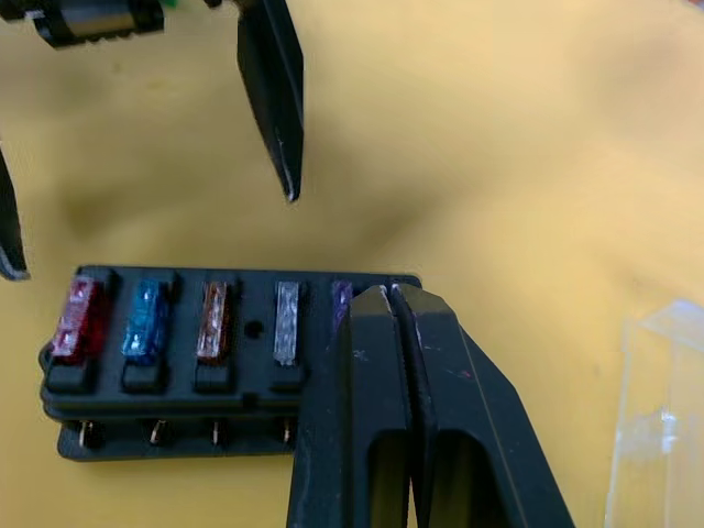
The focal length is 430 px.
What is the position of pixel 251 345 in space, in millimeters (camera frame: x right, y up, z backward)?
(-25, -22, -110)

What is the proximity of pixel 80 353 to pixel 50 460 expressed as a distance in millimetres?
40

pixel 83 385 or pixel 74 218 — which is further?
pixel 74 218

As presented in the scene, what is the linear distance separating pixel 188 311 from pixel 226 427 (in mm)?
32

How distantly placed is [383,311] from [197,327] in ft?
0.186

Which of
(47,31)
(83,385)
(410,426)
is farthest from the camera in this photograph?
(47,31)

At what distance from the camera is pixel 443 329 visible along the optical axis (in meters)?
0.073

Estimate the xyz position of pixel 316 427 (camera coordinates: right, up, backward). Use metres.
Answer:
(-0.005, -0.023, -0.059)

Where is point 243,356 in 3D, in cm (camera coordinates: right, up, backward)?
(-2.7, -2.4, -10.8)

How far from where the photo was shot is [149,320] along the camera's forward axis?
10.4 centimetres

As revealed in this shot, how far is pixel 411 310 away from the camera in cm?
7.8

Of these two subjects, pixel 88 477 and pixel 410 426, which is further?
pixel 88 477

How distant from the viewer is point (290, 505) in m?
0.052

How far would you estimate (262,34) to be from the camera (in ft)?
0.416

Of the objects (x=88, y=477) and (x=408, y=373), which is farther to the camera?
(x=88, y=477)

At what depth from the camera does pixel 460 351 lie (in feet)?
0.227

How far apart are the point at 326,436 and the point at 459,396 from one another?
0.064 ft

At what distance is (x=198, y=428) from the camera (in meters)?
0.112

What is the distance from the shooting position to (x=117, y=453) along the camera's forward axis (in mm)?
108

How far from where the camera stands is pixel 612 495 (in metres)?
0.126

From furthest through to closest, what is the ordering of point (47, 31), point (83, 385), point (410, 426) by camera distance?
point (47, 31), point (83, 385), point (410, 426)

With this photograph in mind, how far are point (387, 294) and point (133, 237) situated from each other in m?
0.093
